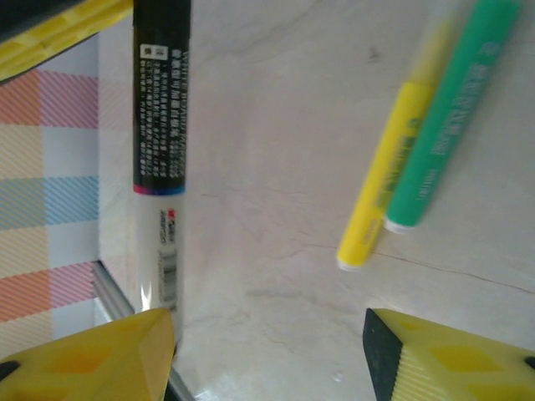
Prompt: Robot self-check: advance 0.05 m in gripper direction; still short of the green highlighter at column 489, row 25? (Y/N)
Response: Y

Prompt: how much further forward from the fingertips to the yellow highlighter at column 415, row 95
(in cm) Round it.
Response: 8 cm

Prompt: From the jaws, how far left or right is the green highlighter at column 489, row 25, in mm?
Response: 81 mm to the right

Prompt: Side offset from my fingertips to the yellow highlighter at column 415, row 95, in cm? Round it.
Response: 6 cm to the right

